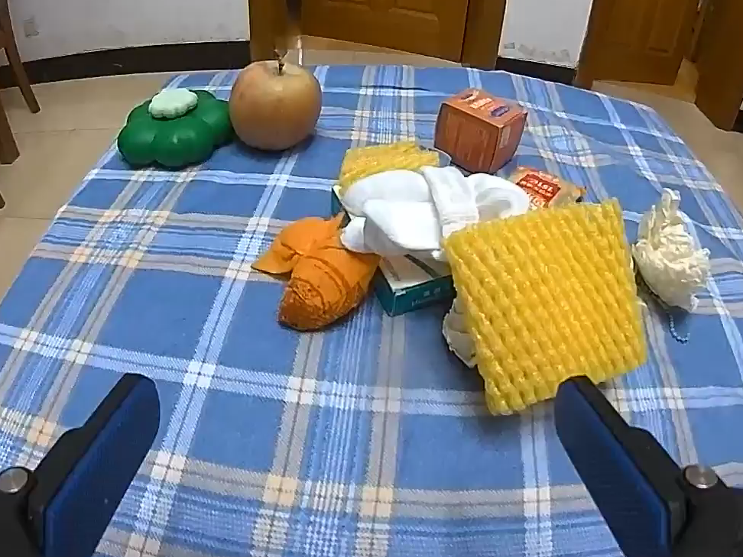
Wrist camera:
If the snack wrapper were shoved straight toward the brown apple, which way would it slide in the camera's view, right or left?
left
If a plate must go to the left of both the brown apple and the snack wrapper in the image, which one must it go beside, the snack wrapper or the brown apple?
the brown apple
